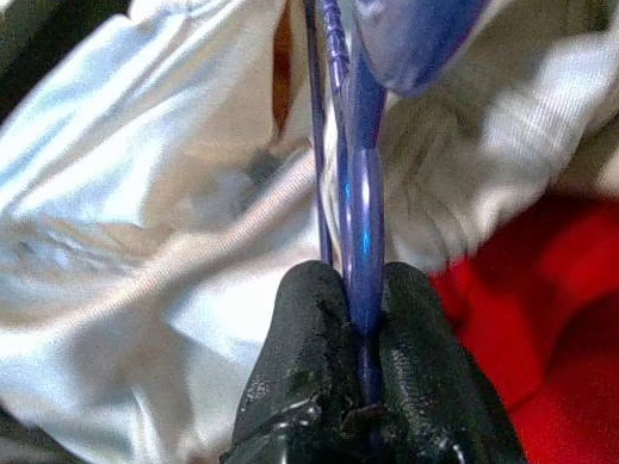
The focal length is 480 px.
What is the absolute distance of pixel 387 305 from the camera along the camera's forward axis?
0.252 feet

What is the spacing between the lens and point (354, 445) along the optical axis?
0.195 ft

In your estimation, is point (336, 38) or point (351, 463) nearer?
point (351, 463)

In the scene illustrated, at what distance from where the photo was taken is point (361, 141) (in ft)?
0.251

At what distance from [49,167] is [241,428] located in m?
0.144

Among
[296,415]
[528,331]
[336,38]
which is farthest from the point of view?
[528,331]

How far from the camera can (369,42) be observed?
2.46 inches

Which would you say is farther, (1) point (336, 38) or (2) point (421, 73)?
(1) point (336, 38)

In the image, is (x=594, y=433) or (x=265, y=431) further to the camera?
(x=594, y=433)

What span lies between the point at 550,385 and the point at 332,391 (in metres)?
0.145

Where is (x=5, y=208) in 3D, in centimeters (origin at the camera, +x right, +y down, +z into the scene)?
(-10.7, -0.8, 17.4)

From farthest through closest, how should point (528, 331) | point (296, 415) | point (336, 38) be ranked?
point (528, 331) → point (336, 38) → point (296, 415)

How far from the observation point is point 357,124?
0.245 feet

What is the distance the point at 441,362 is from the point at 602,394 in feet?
0.410

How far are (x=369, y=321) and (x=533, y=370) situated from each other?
0.131 metres

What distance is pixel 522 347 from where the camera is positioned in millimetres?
181

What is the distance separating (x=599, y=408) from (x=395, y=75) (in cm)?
14.9

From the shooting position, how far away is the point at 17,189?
6.83 inches

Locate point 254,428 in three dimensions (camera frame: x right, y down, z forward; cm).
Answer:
(-0.7, 2.4, 5.9)

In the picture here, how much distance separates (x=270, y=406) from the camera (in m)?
0.060

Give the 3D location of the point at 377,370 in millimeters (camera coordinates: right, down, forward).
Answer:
(10, 21, 72)

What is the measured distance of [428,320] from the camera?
0.239 feet

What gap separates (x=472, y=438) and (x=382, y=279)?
2.8 cm
